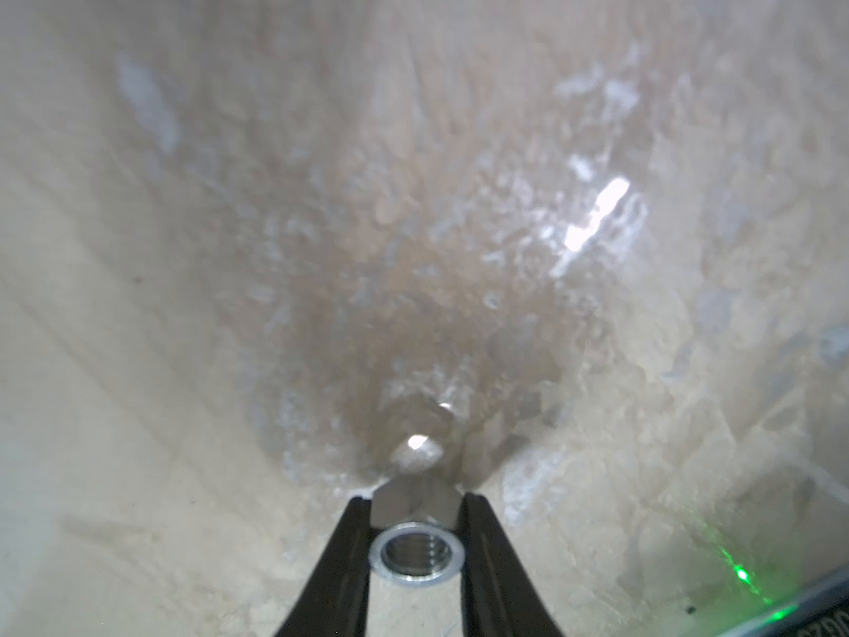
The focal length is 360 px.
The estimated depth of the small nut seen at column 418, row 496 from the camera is 4 inches.
